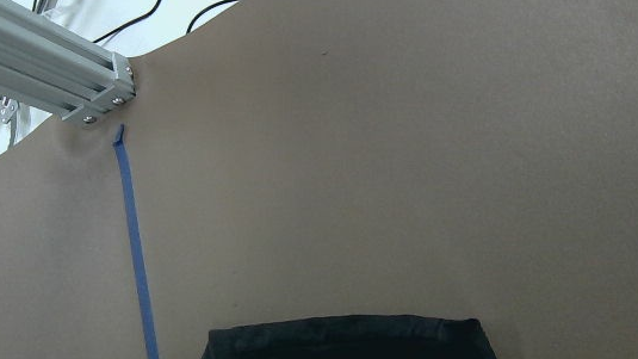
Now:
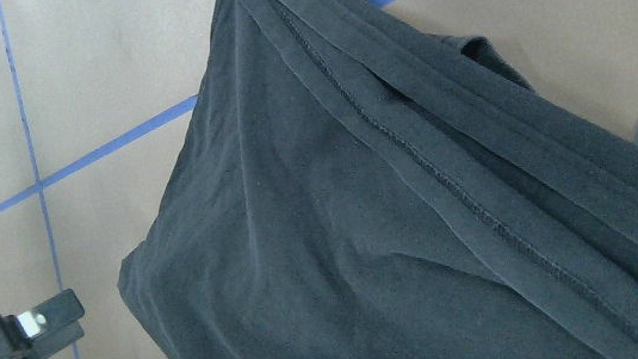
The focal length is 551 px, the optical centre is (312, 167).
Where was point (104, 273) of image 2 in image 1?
out of view
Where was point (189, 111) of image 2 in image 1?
out of view
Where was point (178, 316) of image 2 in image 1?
out of view
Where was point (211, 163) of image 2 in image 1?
out of view
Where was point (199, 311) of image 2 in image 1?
out of view
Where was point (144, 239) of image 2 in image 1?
out of view
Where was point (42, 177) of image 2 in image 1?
out of view
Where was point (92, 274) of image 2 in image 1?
out of view
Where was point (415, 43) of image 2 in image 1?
out of view
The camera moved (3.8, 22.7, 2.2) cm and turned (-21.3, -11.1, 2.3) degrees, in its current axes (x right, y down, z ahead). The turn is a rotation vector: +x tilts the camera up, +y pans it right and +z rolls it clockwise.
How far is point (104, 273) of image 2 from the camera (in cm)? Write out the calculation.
Same point in image 1: out of view, so can't triangulate
Estimated depth: about 55.6 cm
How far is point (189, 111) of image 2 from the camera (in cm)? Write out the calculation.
Same point in image 1: out of view, so can't triangulate
Estimated depth: about 44.6 cm
